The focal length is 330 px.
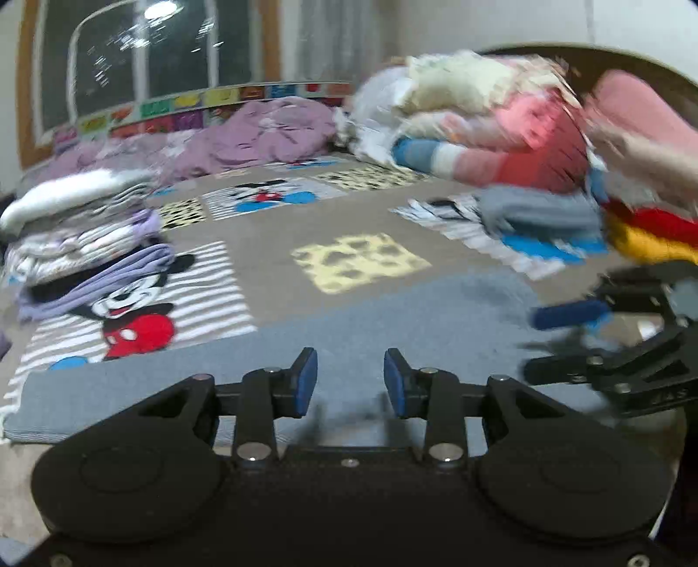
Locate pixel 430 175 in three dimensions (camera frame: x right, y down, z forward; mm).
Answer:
(232, -304, 886)

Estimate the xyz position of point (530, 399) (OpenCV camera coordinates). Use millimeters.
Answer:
(51, 34, 78)

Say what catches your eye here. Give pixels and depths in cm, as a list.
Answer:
- grey garment [393,323]: 28.1 cm

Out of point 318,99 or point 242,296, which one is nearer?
point 242,296

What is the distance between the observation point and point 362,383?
0.217m

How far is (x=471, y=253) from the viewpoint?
416 millimetres

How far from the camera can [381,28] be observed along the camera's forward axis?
1566 mm

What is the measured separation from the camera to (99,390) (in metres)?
0.193

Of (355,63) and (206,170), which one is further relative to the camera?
(355,63)

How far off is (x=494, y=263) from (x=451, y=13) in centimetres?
165.8

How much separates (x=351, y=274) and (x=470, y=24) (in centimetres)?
161.6

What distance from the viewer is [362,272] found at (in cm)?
37.5

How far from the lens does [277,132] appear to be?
132.0 cm

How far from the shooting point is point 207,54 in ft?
4.085

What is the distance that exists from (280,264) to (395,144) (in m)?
0.765

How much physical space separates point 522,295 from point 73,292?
1.838 feet

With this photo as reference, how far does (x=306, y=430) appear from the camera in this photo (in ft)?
0.595

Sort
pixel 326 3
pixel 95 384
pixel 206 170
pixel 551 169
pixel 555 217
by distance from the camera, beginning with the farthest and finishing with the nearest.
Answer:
pixel 326 3, pixel 206 170, pixel 551 169, pixel 555 217, pixel 95 384
